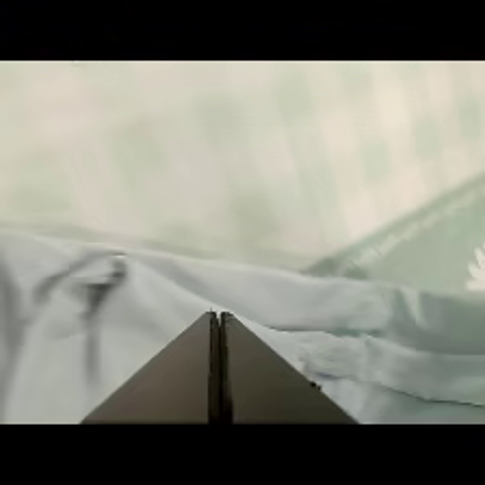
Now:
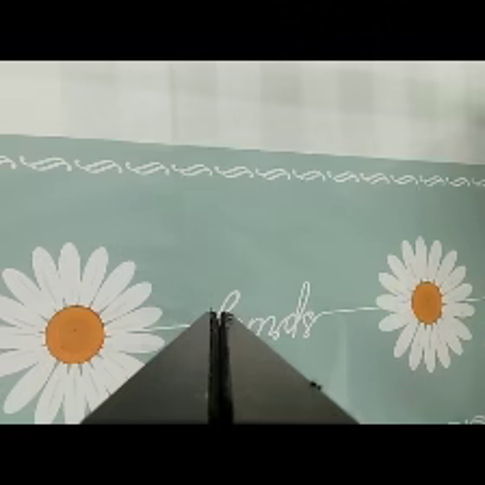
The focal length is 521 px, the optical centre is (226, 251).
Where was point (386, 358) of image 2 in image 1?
out of view
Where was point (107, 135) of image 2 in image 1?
out of view
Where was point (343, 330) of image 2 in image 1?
out of view
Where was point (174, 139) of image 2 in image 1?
out of view
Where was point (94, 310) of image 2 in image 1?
out of view
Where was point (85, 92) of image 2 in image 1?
out of view
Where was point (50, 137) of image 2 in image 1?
out of view
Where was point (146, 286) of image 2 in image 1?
out of view
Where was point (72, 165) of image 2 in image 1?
out of view
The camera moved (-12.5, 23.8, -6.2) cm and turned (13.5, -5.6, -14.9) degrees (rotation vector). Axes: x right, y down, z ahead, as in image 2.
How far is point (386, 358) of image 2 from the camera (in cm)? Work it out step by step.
In image 1: out of view, so can't triangulate
Estimated depth ≈ 44.9 cm
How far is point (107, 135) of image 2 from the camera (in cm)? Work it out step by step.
In image 1: out of view, so can't triangulate
Estimated depth ≈ 36.7 cm
